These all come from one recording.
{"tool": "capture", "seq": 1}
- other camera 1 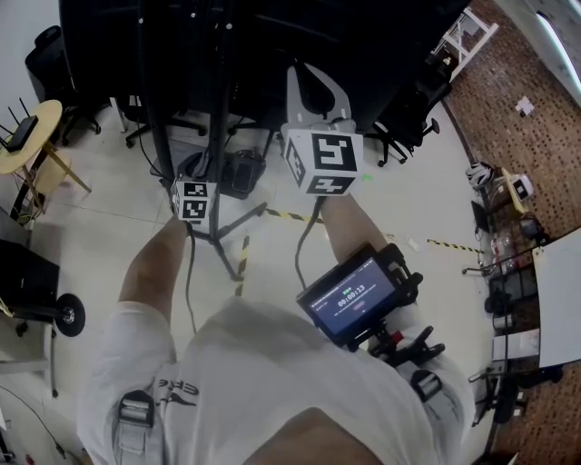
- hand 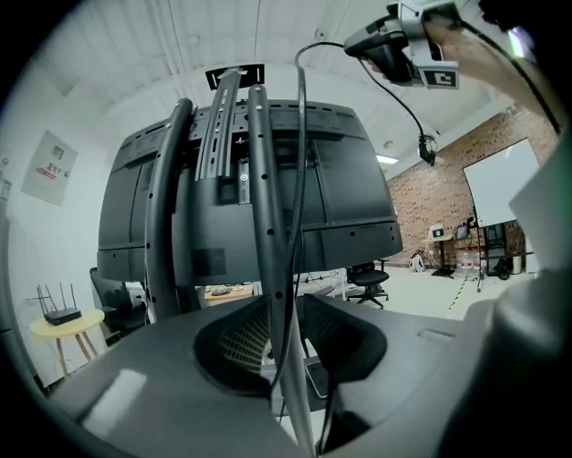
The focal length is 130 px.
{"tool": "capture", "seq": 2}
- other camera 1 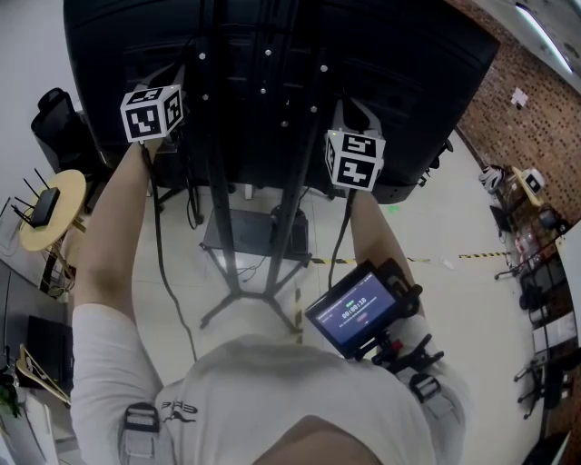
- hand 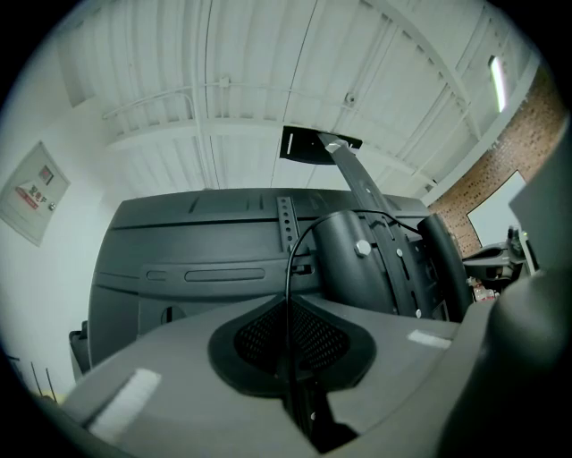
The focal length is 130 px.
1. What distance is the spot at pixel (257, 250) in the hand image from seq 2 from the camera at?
8.7 inches
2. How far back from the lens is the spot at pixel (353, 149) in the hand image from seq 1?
15.5 inches
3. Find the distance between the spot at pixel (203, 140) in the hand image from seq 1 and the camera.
9.9 inches
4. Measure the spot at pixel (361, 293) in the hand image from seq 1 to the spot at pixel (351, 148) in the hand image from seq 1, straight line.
89.3 inches
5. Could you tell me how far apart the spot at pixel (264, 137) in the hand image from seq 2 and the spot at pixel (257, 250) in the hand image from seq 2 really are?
50.5 inches
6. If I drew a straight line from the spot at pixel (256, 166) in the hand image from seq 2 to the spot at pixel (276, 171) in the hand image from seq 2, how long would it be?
10.4 inches
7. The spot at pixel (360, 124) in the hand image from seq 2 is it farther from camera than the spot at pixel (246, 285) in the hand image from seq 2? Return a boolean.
true
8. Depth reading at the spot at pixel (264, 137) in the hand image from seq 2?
44.0 inches
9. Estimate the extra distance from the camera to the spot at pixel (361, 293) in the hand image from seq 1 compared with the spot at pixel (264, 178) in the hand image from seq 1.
67.1 inches
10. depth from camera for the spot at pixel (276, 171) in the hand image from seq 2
66.4 inches
